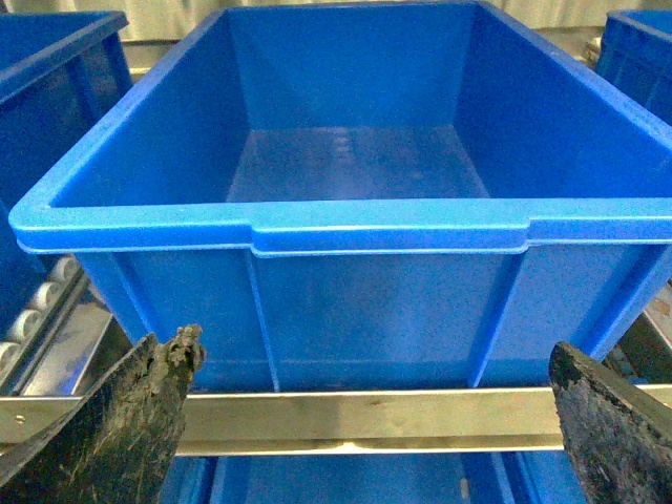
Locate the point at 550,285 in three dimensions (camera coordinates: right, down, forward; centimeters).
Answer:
(11.2, 1.5, 21.5)

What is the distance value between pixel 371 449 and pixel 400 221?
0.200 metres

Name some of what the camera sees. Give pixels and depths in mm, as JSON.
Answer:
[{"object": "box", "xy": [357, 226], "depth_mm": 173}]

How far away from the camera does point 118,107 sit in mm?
280

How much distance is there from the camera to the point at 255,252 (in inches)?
7.14

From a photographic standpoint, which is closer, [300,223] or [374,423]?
[300,223]

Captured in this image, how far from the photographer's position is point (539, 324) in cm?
23.8

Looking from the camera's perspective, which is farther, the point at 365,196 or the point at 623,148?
the point at 365,196

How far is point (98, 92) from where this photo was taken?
1.757 ft

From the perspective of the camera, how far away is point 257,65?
1.922 feet

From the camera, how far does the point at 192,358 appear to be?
0.099 m

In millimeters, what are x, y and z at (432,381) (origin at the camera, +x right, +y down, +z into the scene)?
(65, 85, 281)

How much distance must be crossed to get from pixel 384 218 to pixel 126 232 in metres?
0.112

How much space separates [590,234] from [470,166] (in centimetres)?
38.7

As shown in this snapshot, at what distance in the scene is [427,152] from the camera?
1.903 feet

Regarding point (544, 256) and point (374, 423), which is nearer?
point (544, 256)

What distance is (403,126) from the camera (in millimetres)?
638
